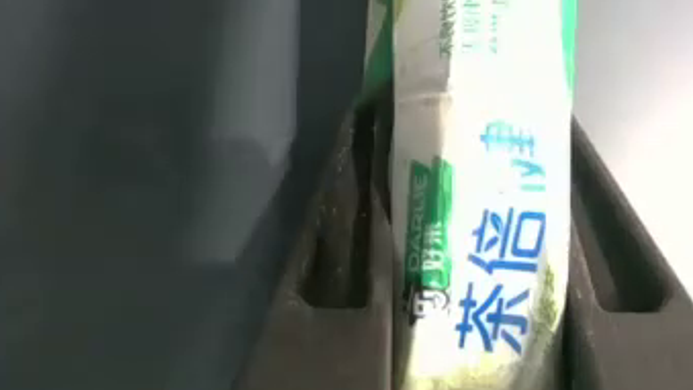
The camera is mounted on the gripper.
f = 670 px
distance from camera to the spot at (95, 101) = 13.5 centimeters
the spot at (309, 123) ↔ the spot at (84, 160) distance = 4.4 centimeters
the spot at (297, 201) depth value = 13.6 centimeters
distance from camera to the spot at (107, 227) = 13.3 centimeters
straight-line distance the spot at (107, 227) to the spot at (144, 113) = 2.3 centimeters
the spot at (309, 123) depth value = 13.8 centimeters
